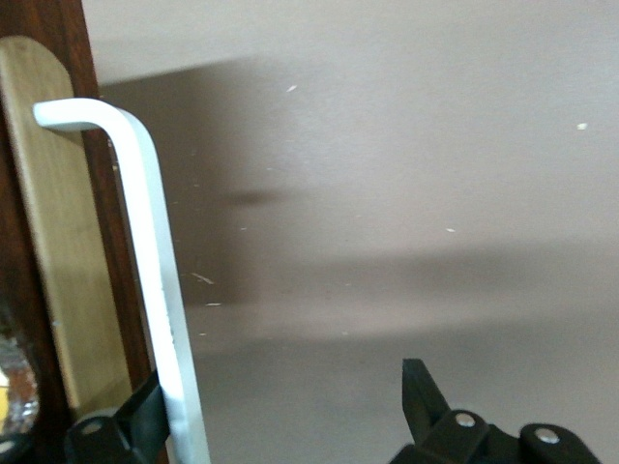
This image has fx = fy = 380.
distance camera to the spot at pixel (133,259): 17.2 cm
the spot at pixel (543,195)/the spot at pixel (433,389) farther from lens: the spot at pixel (543,195)
distant one of the spot at pixel (25,347), the spot at pixel (290,134): the spot at pixel (290,134)
3D distance between the spot at pixel (433,389) and the spot at pixel (25,347): 13.3 cm
depth of the spot at pixel (238,184): 26.7 cm
the spot at pixel (221,429) depth: 29.7 cm
